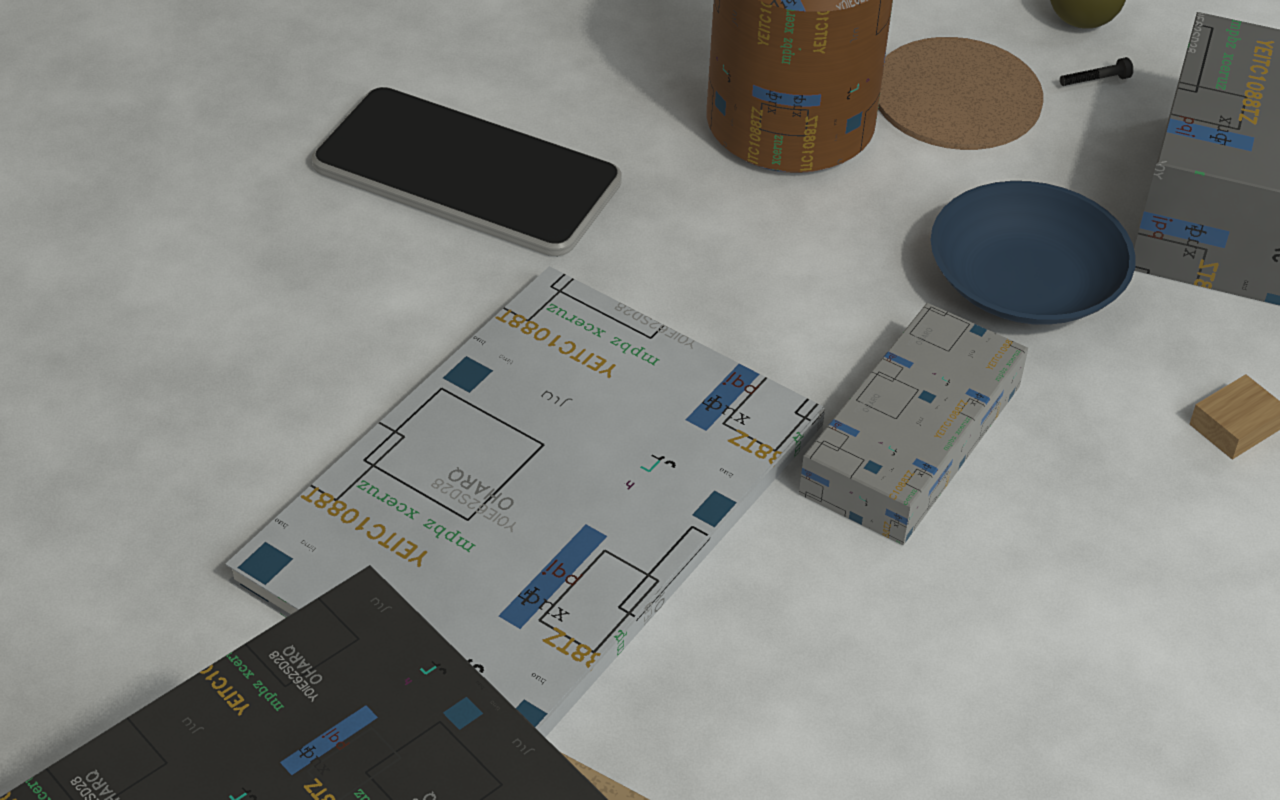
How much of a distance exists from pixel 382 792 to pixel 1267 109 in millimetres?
600

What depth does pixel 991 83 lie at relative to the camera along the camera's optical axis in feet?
3.83

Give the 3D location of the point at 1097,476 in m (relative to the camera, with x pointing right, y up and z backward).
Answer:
(0.206, -0.034, -0.981)

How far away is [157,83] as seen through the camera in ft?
3.78

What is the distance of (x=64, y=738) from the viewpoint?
0.87 m

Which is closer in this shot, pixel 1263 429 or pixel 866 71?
pixel 1263 429

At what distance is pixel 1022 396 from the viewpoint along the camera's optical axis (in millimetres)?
1014

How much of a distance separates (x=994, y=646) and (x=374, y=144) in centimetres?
41.8

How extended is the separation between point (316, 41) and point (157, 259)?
0.18m

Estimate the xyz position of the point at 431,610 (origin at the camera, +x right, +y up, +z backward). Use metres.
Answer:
(-0.086, -0.087, -0.903)

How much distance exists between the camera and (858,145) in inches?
43.93

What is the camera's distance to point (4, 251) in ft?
3.48

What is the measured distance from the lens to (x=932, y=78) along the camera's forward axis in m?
1.17

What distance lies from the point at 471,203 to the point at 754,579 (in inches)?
10.43

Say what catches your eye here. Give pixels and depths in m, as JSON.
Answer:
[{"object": "block", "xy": [1237, 416], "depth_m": 0.990}, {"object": "bowl", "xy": [1032, 251], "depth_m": 1.076}]

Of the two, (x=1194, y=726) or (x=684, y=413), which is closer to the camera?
(x=1194, y=726)

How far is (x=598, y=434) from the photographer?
0.97 meters

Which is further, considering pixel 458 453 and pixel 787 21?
pixel 787 21
